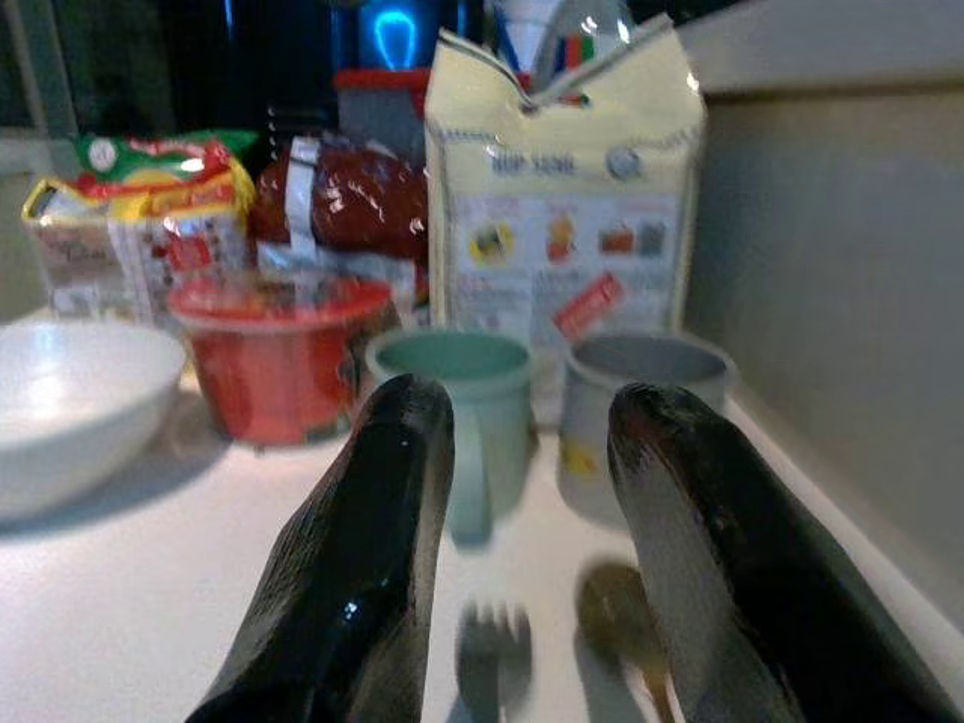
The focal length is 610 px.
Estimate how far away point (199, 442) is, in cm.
34.9
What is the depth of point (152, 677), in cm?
20.6
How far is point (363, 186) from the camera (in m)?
0.396
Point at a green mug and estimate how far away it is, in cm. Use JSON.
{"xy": [484, 473], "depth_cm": 26.8}
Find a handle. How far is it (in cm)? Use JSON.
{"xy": [470, 508], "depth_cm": 27.2}
